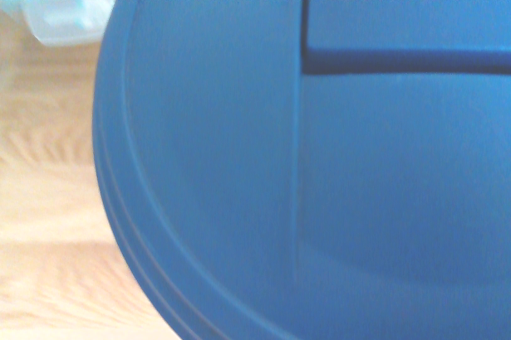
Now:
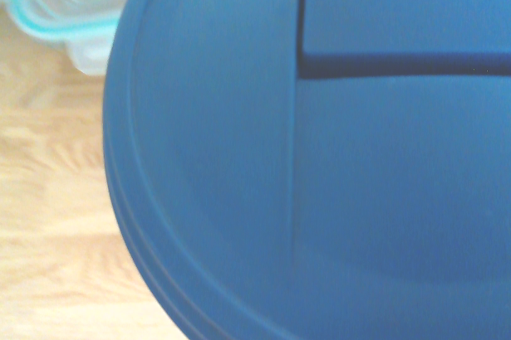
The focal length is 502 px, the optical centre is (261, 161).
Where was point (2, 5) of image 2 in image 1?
out of view
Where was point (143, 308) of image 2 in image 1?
[107, 334]
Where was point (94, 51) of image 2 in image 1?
[55, 16]
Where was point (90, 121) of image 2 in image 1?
[55, 106]
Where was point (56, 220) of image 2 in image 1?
[6, 223]
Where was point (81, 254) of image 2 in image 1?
[33, 265]
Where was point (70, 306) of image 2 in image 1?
[17, 330]
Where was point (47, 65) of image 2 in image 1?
[8, 42]
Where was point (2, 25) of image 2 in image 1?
out of view
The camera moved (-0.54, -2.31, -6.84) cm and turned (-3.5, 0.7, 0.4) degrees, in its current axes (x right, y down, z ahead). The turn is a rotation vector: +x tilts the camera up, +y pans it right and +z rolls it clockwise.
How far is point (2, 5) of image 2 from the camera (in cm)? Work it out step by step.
In image 1: out of view, so can't triangulate
Depth by eye ≈ 41.4 cm
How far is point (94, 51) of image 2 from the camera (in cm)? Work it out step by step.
In image 1: (55, 16)
Lens distortion: small
Corrected for the turn = (55, 16) rotated by (3.5, -0.7, -0.4) degrees = (42, -17)
Shift in y = -17 - 51 = -68 px
Pixels from centre = -17 - 161 = -178 px
Depth = (focal length * move down - pixels from centre * move ahead) / shift = (502 * (-2.31) - (-178) * (-6.84)) / (-68) = (-1159.62 - 1217.52) / (-68) = -2377.14 / (-68) = 35.0 cm
